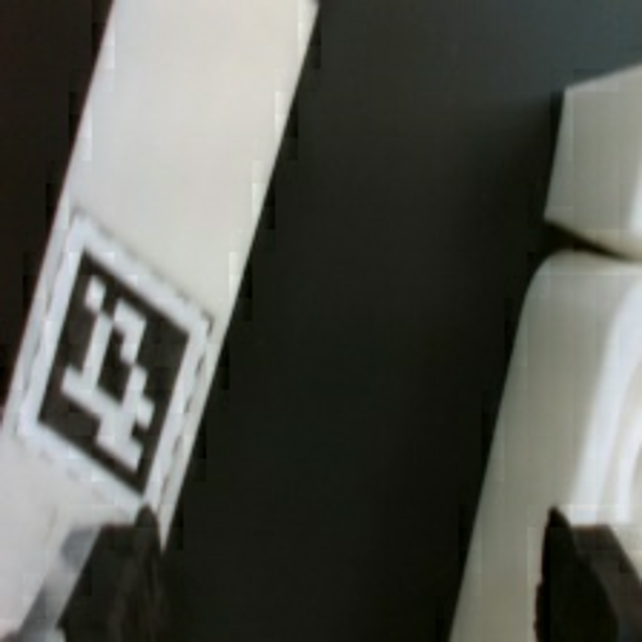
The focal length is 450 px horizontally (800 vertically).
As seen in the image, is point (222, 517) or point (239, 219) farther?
point (222, 517)

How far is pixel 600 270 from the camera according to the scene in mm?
105

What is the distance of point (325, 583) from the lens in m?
0.125

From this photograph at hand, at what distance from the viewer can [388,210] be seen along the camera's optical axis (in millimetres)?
118

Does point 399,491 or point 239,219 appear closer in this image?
point 239,219

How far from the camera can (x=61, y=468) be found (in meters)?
0.082

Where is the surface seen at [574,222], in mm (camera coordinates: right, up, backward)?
(63, 13, -116)

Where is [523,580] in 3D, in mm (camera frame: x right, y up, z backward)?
(48, -36, -110)

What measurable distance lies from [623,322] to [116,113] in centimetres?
10.2

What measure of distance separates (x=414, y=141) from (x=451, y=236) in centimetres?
1.8

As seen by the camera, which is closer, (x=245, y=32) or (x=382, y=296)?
(x=245, y=32)

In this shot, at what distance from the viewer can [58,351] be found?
0.080 metres

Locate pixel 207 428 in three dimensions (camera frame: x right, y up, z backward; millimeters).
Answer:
(-30, -16, -116)

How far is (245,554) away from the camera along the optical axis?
121 millimetres

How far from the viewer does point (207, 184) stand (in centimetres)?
8.1

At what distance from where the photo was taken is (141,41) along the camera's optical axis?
7.8cm

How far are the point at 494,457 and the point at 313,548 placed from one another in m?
0.053

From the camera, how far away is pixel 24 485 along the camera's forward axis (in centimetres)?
8.1

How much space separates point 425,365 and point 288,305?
0.127 ft

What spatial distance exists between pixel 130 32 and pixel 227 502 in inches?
2.72
